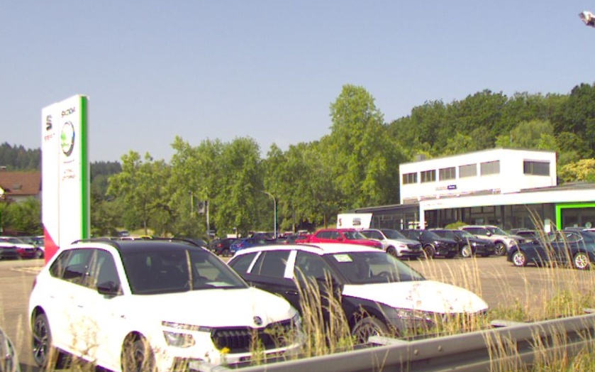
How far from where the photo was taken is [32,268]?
9.34ft

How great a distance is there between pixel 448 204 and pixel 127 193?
3081 cm

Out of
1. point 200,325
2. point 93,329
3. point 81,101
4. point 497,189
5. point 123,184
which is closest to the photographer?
point 200,325

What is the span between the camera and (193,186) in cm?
7332

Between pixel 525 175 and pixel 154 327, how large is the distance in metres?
77.6

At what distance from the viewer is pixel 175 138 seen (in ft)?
245

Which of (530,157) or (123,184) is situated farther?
(530,157)

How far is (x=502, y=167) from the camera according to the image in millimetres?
77862

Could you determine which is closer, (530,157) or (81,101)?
(81,101)

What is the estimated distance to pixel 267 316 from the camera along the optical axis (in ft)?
21.7

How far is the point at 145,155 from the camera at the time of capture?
6785 cm

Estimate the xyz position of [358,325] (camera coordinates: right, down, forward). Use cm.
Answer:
(74, 163, 846)

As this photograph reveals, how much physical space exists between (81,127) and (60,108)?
1954mm

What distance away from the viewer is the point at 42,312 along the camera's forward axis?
8.76 m

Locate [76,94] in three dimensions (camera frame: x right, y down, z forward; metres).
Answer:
(-7.65, -3.04, 24.63)

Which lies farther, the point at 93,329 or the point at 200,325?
the point at 93,329

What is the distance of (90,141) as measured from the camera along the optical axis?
24.7 meters

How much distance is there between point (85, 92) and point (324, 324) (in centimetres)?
1826

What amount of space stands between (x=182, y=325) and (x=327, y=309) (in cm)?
284

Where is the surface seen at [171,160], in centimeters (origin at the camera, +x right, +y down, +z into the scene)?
(-1307, -248, 7350)

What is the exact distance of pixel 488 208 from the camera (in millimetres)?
75971

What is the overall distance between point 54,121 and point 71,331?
20.1 metres

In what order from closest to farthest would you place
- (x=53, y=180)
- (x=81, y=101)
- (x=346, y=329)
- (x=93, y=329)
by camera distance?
(x=93, y=329), (x=346, y=329), (x=81, y=101), (x=53, y=180)
